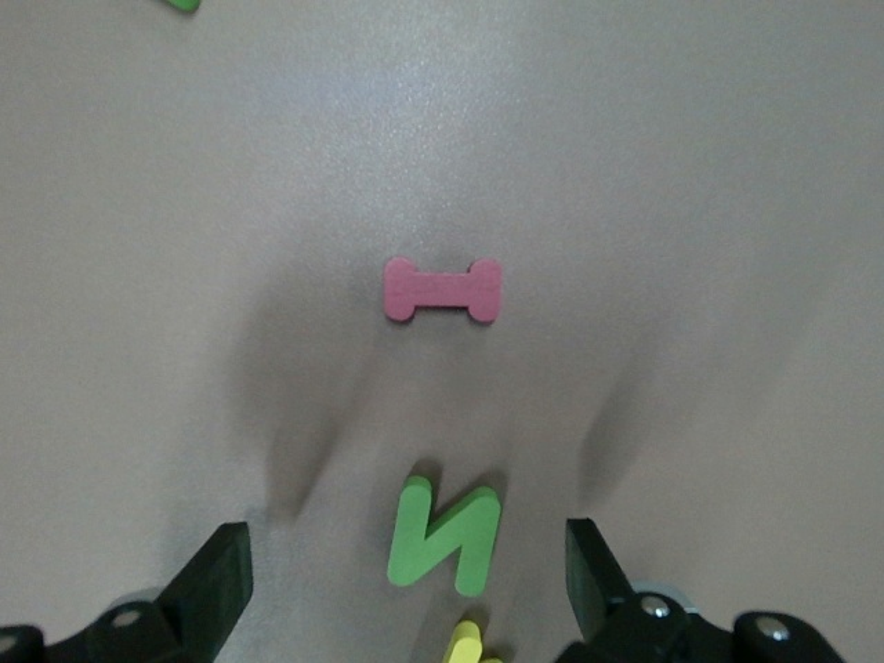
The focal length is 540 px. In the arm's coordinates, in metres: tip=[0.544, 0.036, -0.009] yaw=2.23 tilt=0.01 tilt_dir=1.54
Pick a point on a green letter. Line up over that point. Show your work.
Green letter: at (442, 536)
Spot straight below the gripper: (409, 528)
Gap right in the image ≈ 0.010 m
Gap up in the image ≈ 0.000 m
Image right, in the arm's axes = (cos(yaw), sin(yaw)) = (cos(2.23), sin(2.23)) = (-0.612, 0.790)
Image up, in the arm's axes = (-sin(yaw), cos(yaw)) = (-0.790, -0.612)
Move = gap right × image right + gap up × image up = 0.010 × (-0.612, 0.790) + 0.000 × (-0.790, -0.612) = (-0.006, 0.008) m
Goal = tip + move = (0.544, 0.036) + (-0.006, 0.008) = (0.538, 0.044) m
Distance to move = √((-0.006)² + 0.008²) = 0.010 m
Lined up already (within 0.02 m)? 0.010 < 0.02, so yes
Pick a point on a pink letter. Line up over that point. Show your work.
Pink letter: at (442, 290)
Spot straight below the gripper: (409, 528)
Gap right in the image ≈ 0.011 m
Gap up in the image ≈ 0.073 m
Image right, in the arm's axes = (cos(yaw), sin(yaw)) = (cos(2.23), sin(2.23)) = (-0.612, 0.790)
Image up, in the arm's axes = (-sin(yaw), cos(yaw)) = (-0.790, -0.612)
Move = gap right × image right + gap up × image up = 0.011 × (-0.612, 0.790) + 0.073 × (-0.790, -0.612) = (-0.064, -0.036) m
Goal = tip + move = (0.544, 0.036) + (-0.064, -0.036) = (0.480, 0.000) m
Distance to move = √((-0.064)² + (-0.036)²) = 0.073 m
Lined up already (within 0.02 m)? 0.073 ≥ 0.02, so no
